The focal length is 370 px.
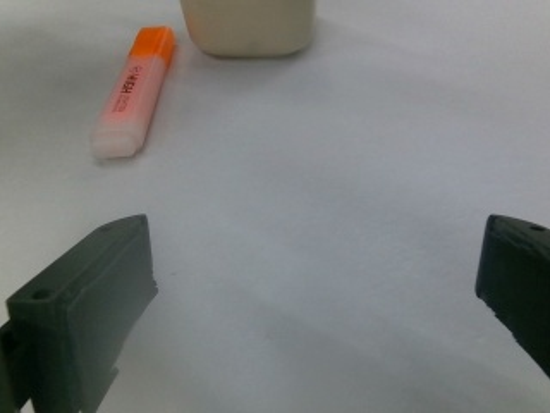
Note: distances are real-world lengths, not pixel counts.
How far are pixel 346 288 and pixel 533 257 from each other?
0.072 meters

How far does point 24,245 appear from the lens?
159mm

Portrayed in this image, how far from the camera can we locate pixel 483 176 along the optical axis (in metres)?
0.166

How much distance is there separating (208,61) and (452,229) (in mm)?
182

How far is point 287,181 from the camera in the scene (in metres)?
0.172

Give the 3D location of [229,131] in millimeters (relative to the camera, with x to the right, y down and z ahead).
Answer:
(-24, -39, 197)

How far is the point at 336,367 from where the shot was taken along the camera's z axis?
0.119 meters

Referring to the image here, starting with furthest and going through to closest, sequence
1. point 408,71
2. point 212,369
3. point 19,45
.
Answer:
point 19,45 > point 408,71 > point 212,369

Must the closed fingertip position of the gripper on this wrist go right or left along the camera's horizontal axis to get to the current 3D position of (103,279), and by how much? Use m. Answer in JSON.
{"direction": "left", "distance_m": 0.044}

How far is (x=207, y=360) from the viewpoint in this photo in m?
0.123

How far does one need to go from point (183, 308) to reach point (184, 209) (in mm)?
47

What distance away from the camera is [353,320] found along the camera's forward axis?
128mm

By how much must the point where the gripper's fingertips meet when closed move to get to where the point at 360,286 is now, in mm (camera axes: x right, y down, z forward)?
(20, 23, 24)

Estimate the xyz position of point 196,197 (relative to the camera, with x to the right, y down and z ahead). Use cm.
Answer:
(-3.5, -0.4, 16.9)

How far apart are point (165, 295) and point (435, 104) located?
0.550 ft

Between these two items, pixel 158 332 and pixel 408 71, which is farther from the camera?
pixel 408 71

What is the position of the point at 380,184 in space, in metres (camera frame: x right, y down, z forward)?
(0.047, -0.010, 0.167)

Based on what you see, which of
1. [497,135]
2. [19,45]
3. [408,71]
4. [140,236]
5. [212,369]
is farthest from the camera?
[19,45]

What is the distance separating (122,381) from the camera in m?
0.121

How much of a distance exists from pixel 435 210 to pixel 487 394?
71 millimetres

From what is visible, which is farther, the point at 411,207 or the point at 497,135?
the point at 497,135

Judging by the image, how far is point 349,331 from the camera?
0.126 meters

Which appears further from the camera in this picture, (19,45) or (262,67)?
(19,45)

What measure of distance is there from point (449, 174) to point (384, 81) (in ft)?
0.258

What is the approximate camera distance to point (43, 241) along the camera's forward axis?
0.522 feet

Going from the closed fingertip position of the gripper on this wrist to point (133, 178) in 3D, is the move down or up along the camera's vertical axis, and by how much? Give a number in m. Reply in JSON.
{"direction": "up", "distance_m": 0.020}

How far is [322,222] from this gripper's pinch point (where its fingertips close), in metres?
0.045
